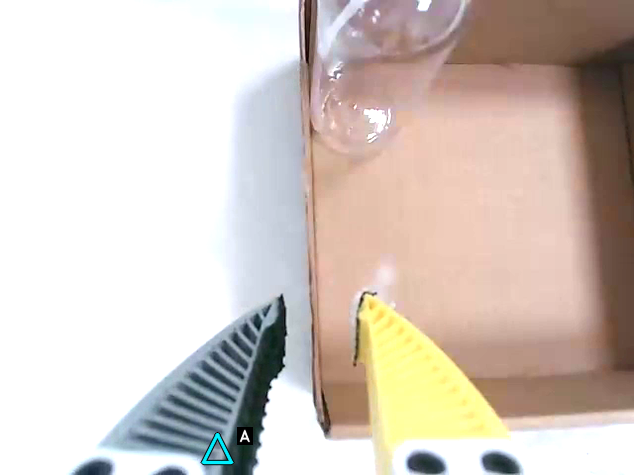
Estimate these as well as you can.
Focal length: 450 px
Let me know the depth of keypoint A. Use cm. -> 7.9 centimetres from the camera.
